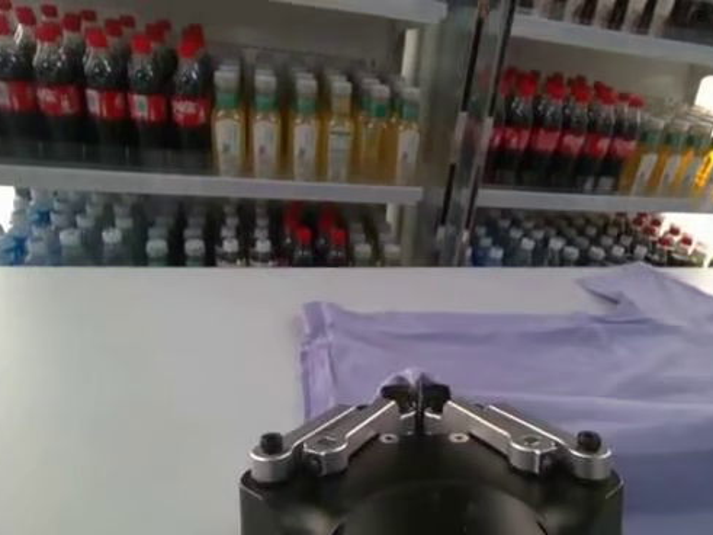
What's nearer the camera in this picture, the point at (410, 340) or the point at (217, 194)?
Pretty sure it's the point at (410, 340).
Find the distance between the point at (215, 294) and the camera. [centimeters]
It's about 45.5 centimetres away.
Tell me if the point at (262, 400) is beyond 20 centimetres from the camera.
yes
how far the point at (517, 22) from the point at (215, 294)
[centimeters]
Roughly 84.2 centimetres in a straight line.
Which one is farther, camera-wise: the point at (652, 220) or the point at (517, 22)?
The point at (652, 220), by depth.
